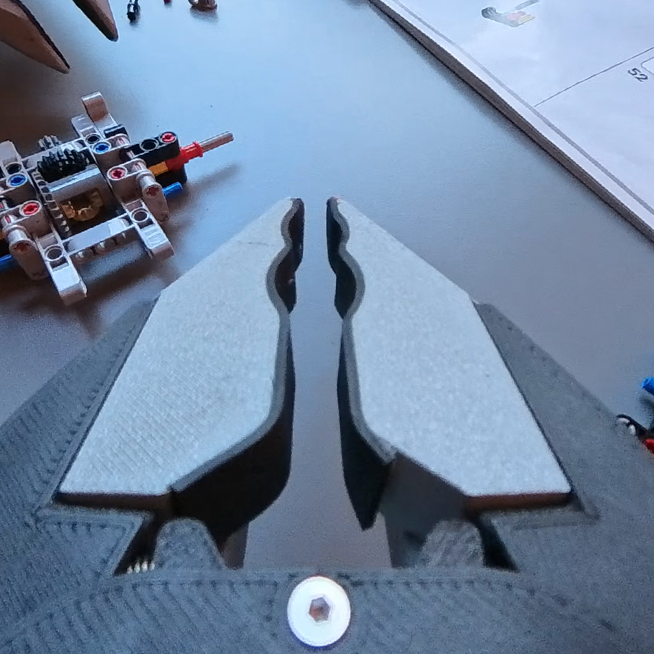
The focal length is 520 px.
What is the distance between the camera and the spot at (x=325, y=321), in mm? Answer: 192 millimetres
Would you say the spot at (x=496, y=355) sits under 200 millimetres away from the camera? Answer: yes
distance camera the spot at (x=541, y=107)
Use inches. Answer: 9.2 inches
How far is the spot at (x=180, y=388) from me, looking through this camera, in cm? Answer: 8.0 centimetres
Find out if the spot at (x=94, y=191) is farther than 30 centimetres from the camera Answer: no
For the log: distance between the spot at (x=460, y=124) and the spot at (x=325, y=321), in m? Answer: 0.122 metres
